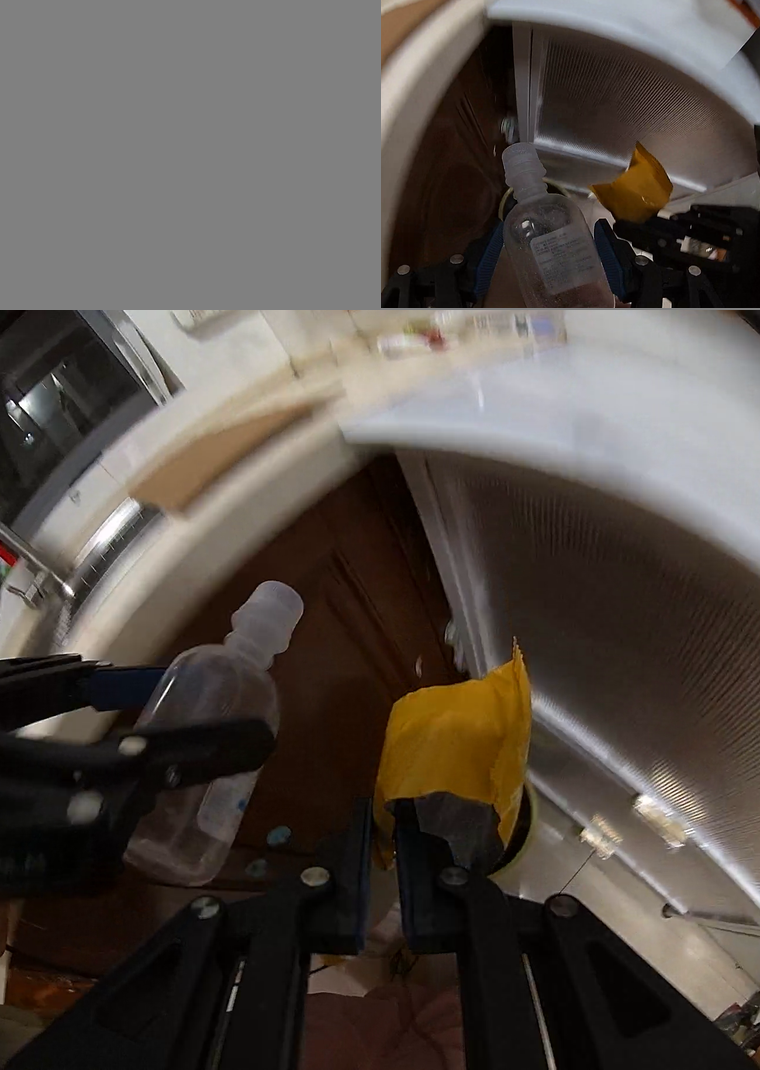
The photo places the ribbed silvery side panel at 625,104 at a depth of 273 mm.
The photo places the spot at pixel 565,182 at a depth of 694 mm.
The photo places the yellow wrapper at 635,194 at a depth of 131 mm.
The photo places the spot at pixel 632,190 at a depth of 133 mm.
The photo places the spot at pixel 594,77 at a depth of 239 mm.
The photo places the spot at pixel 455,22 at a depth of 105 mm.
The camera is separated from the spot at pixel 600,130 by 354 mm.
